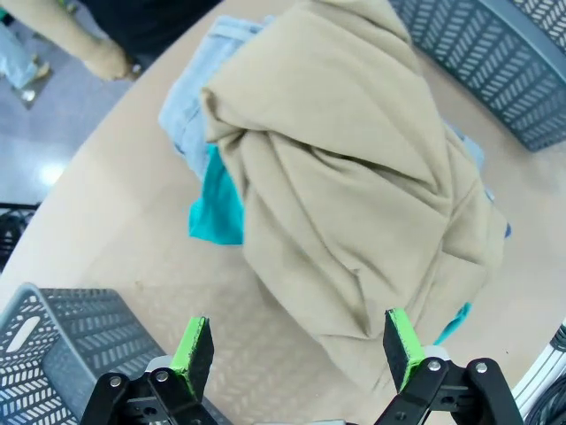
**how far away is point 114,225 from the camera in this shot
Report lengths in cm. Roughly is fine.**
34

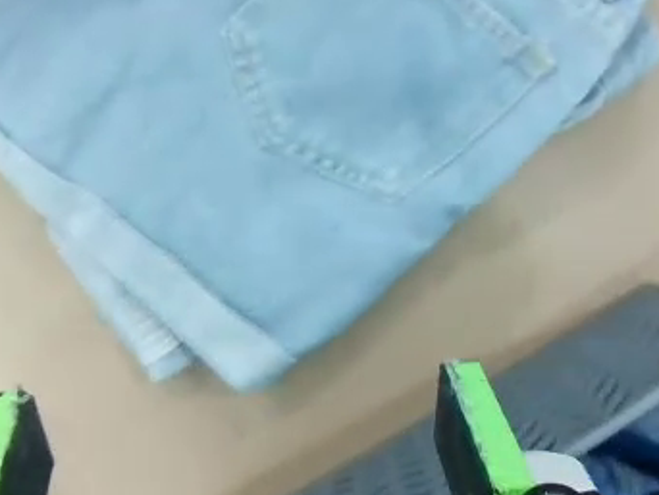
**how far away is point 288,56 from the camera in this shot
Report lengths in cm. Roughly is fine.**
32

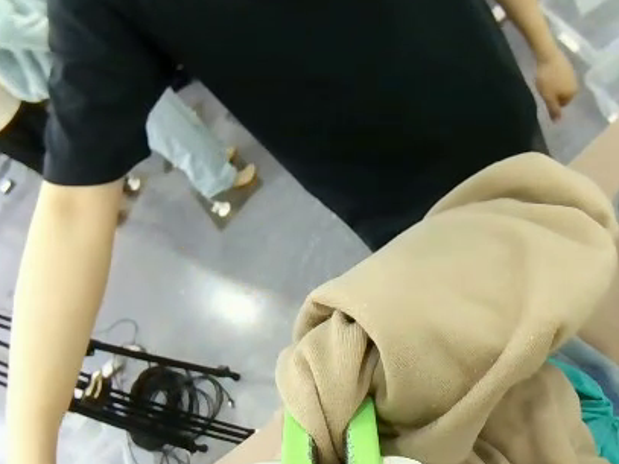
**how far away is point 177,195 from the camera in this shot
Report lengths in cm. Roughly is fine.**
266

